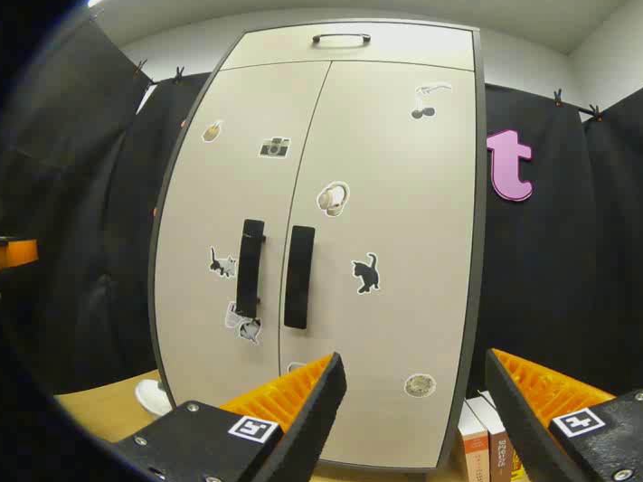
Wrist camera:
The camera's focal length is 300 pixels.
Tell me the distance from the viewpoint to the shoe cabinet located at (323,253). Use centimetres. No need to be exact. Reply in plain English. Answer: In this image, the depth of the shoe cabinet located at (323,253) is roughly 41 cm.
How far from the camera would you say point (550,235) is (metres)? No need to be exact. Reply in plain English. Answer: Relative to the camera, point (550,235) sits at a depth of 0.83 m.
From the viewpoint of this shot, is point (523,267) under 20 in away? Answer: No.
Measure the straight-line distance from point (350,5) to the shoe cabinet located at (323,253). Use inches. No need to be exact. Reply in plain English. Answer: The actual distance between point (350,5) and the shoe cabinet located at (323,253) is close to 101 in.
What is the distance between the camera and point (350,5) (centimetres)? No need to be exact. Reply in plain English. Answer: From the viewpoint of this photo, point (350,5) is 167 cm away.
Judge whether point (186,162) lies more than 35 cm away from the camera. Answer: Yes.
